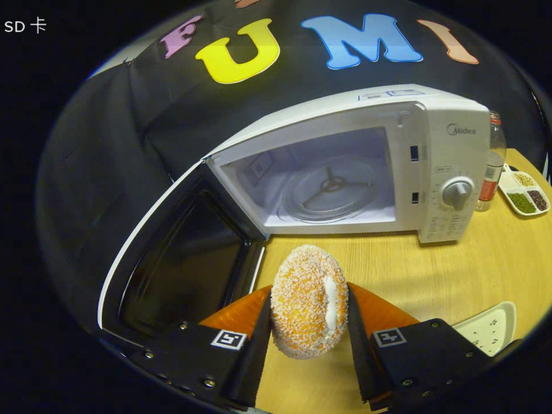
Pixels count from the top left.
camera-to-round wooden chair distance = no round wooden chair in this image
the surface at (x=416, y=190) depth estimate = 19.2 centimetres
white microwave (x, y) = (x=445, y=149)
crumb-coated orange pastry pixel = (x=307, y=299)
